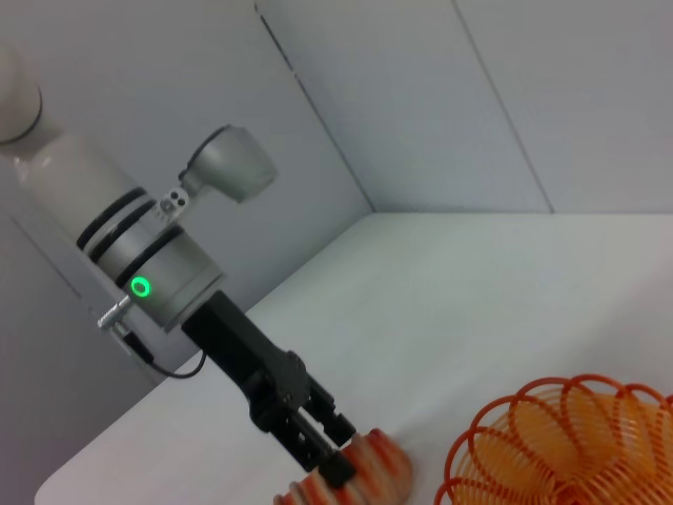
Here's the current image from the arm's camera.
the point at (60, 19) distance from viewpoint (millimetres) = 779
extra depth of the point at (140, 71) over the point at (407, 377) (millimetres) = 279
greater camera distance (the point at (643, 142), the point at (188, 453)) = point at (188, 453)
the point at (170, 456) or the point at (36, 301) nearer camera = point at (170, 456)
